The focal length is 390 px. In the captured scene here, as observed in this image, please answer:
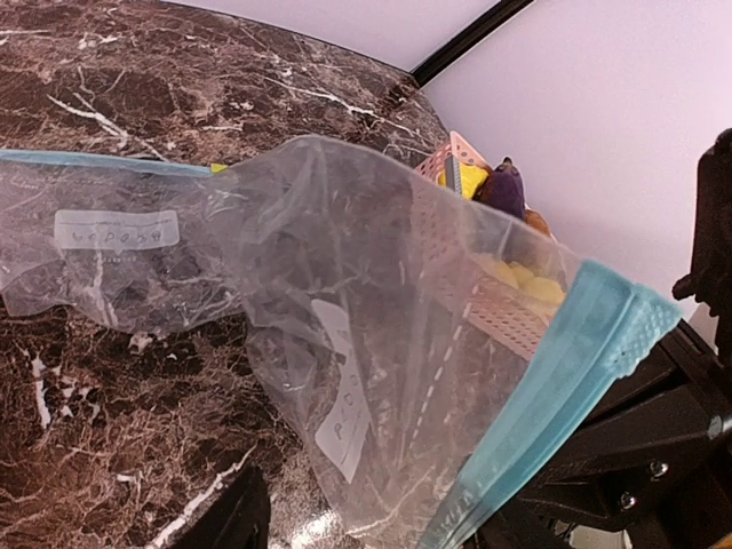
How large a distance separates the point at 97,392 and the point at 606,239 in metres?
0.73

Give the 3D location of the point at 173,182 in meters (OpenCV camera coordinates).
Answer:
(-0.138, -0.071, 0.268)

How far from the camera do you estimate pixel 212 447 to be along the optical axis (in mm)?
214

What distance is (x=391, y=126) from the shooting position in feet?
1.78

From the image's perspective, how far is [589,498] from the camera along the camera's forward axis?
10.9cm

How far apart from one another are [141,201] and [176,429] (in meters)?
0.15

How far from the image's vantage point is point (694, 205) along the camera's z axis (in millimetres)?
477

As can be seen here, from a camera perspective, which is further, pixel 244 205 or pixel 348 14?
pixel 348 14

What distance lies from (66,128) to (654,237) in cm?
79.0

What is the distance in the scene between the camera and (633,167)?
0.54 m

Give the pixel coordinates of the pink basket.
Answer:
(463, 160)

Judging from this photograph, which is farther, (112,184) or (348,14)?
(348,14)

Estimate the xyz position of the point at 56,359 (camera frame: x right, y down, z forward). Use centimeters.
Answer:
(-16.7, 4.7, 17.2)

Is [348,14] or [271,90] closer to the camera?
[271,90]

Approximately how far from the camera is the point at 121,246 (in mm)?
225

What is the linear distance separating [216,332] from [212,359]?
20mm

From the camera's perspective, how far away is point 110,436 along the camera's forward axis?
0.578 feet

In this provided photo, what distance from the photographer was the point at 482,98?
2.324 feet
